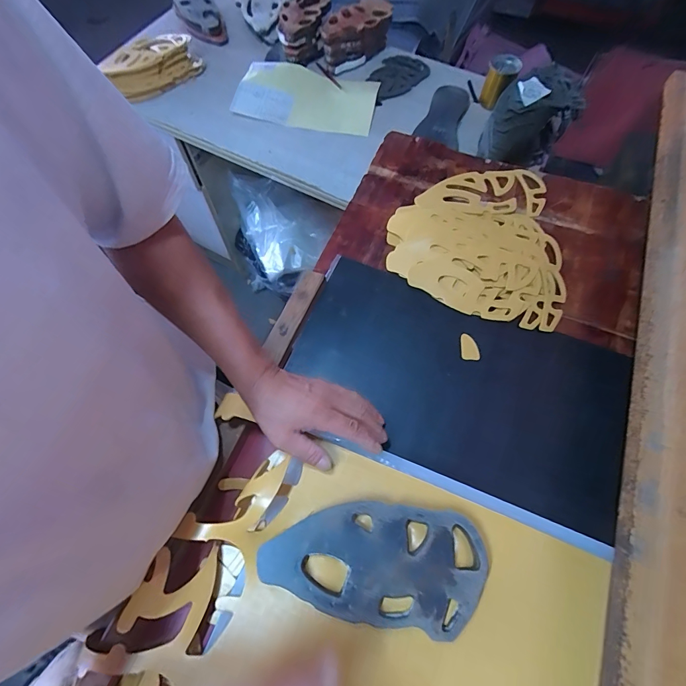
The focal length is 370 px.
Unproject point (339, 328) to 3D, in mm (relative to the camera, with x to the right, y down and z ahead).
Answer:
(-5, -22, 554)

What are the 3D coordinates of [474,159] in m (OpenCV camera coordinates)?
(0.242, -0.338, 0.683)

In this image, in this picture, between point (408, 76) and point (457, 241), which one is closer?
point (457, 241)

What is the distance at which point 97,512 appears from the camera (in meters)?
0.262

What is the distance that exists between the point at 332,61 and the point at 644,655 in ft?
4.156

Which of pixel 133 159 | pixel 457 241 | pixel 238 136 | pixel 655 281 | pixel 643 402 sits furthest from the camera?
pixel 238 136

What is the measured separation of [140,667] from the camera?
1.176 feet

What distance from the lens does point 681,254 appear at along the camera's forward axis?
18.09 inches

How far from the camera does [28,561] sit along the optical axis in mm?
218

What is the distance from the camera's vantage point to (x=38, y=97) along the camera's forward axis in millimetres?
227

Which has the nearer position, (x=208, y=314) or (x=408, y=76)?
(x=208, y=314)

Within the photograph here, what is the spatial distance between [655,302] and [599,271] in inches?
5.57

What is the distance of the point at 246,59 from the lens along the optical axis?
1.068 m

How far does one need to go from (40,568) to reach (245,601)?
223 millimetres

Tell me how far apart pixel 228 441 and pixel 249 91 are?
3.043 feet

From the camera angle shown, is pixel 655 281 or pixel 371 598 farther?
pixel 655 281

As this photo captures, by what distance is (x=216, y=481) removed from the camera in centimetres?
44.9

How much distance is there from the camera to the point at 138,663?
1.179 feet

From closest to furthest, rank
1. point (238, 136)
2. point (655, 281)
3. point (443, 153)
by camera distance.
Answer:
point (655, 281)
point (443, 153)
point (238, 136)

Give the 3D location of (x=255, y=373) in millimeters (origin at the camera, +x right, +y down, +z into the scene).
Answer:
(-97, 34, 413)

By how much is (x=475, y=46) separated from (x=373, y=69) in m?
1.118

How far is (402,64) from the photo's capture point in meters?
1.030

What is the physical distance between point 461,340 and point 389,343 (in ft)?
0.339
